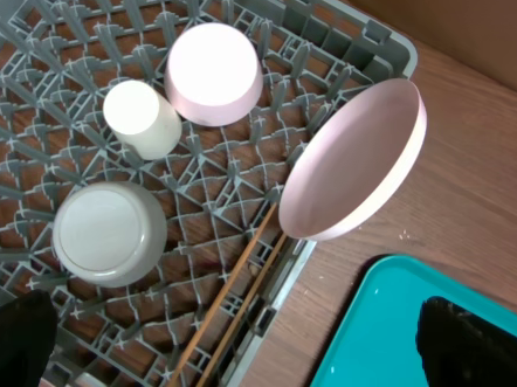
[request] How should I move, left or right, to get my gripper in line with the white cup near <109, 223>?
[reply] left
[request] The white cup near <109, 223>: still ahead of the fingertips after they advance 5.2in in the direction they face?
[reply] yes
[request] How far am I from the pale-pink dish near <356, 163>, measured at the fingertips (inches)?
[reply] 12.6
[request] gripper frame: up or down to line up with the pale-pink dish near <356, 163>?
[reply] down
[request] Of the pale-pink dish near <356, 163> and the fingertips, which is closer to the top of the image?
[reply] the pale-pink dish near <356, 163>
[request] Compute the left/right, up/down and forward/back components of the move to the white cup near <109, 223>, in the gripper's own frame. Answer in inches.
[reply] left 5.1 / down 5.3 / forward 9.7
